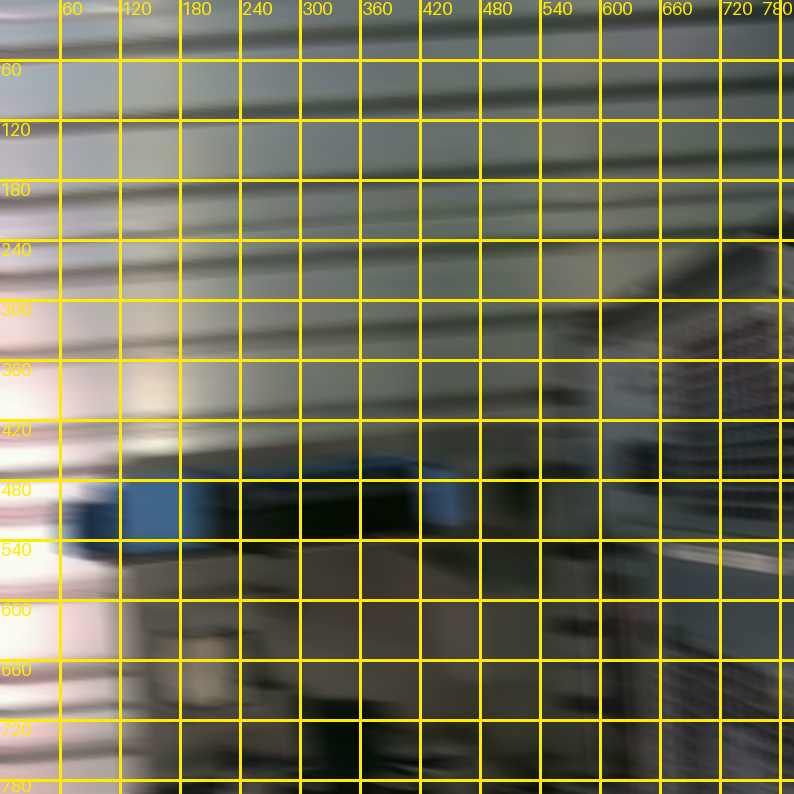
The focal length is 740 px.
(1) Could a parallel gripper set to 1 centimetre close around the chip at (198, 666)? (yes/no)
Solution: No
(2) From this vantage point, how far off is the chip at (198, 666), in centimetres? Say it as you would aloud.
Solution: Thirty-six centimetres
